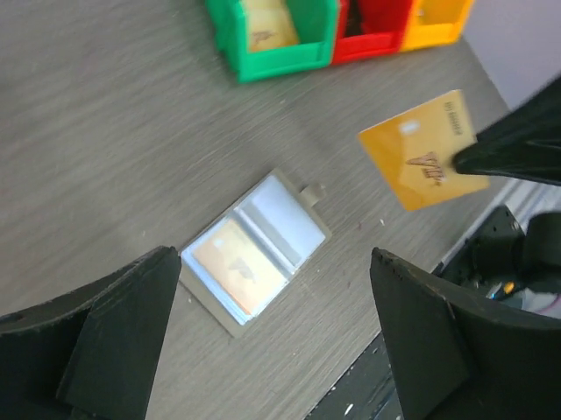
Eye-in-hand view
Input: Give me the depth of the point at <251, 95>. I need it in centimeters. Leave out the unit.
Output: 39.7
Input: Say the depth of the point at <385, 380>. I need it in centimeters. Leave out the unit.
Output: 39.9
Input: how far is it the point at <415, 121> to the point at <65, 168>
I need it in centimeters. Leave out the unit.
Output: 29.9
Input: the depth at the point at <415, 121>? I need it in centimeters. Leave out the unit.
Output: 18.0
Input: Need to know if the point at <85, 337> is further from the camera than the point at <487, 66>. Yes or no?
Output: No.
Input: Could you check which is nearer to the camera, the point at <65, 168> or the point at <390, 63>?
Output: point at <65, 168>
